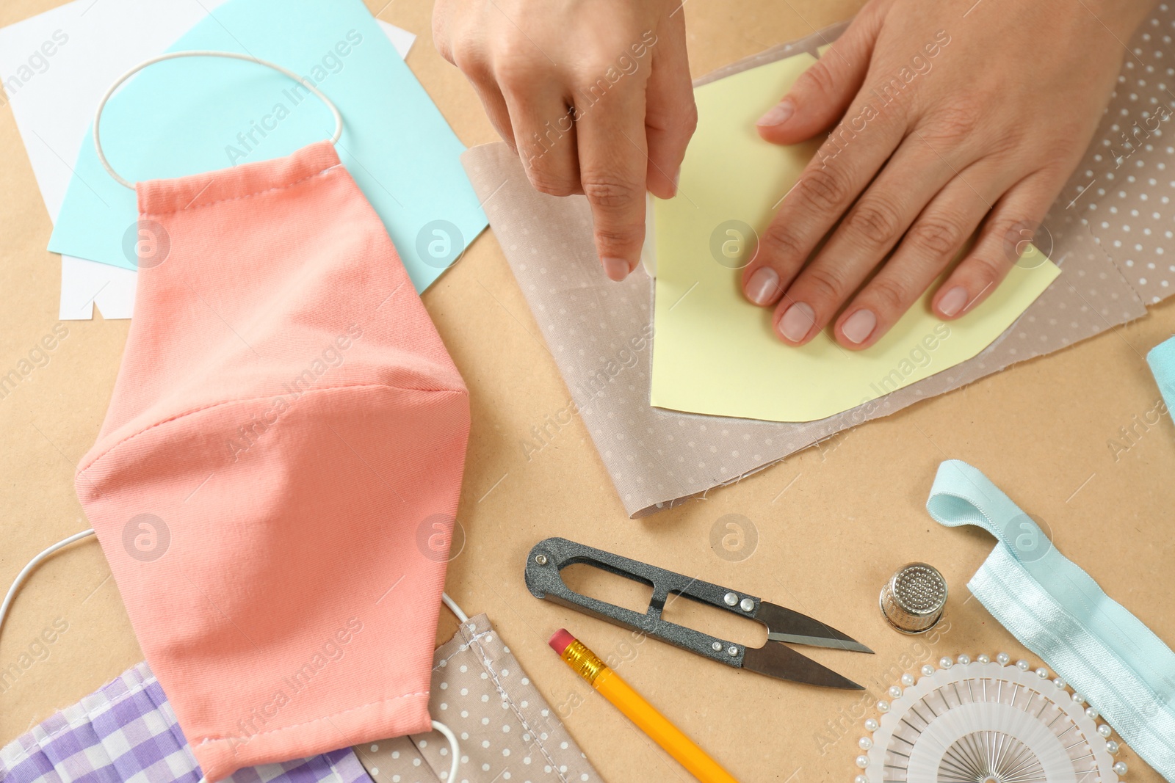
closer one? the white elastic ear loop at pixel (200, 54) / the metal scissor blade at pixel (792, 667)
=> metal scissor blade
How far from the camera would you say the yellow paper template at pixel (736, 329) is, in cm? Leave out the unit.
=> 34.0
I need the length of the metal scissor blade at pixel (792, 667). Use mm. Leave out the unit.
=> 34
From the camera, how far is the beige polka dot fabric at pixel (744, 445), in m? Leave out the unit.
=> 0.328
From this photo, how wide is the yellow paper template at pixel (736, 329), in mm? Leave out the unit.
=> 94
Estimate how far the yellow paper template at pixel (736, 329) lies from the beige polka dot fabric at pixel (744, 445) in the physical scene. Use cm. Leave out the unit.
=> 3.7
